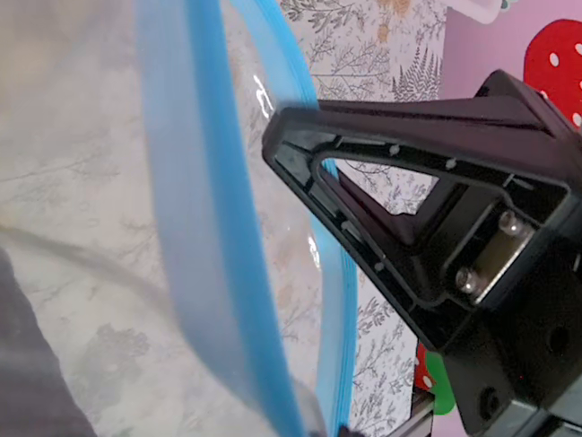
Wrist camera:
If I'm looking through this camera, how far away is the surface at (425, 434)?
The depth is 84 centimetres.
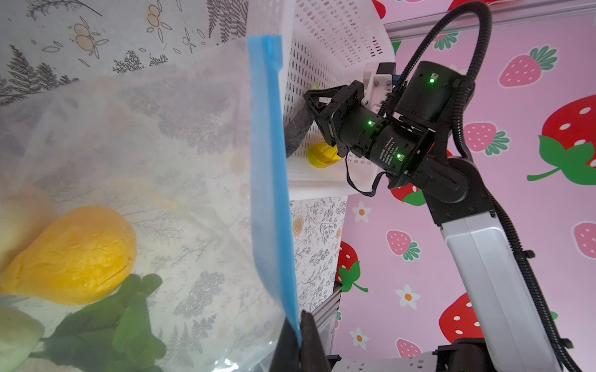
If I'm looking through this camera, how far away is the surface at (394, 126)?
The depth is 31 centimetres.
